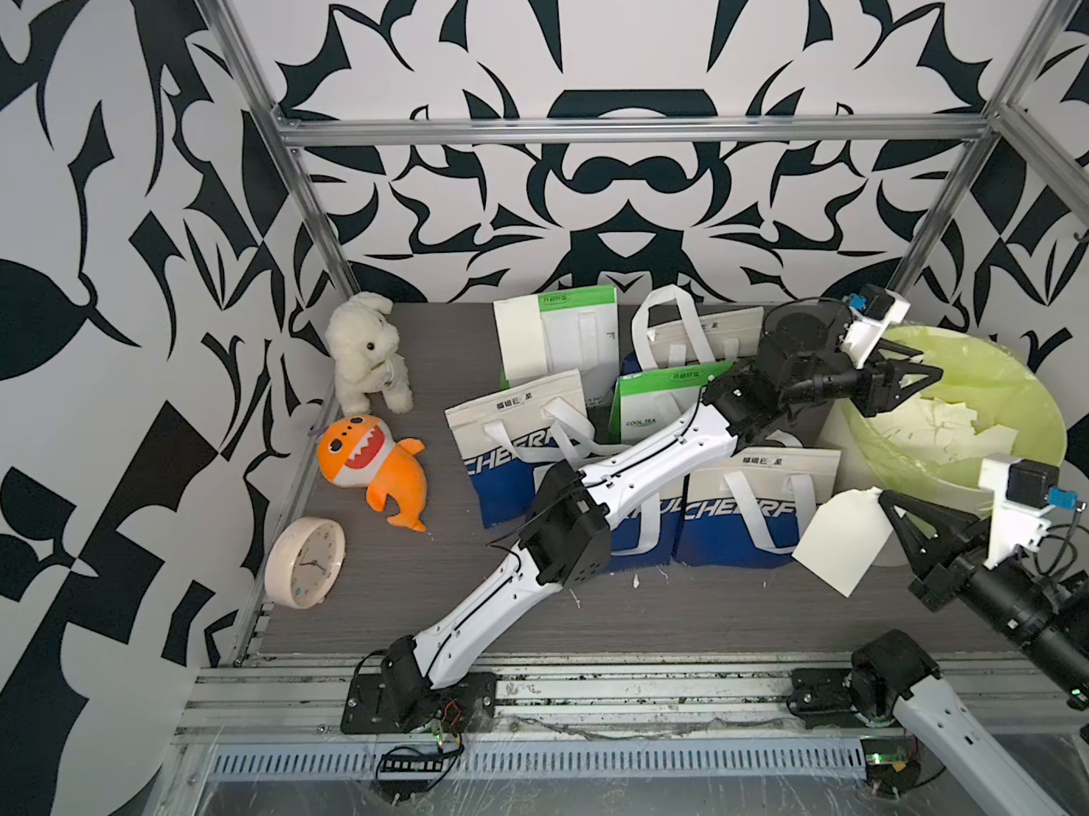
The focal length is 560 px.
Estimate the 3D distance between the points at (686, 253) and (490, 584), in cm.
80.1
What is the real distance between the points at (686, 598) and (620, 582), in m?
0.103
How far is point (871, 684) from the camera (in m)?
0.659
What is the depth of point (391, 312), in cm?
102.0
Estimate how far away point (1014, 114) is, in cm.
91.0
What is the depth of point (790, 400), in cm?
67.7
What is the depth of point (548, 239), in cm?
116.0
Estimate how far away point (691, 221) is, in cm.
114.1
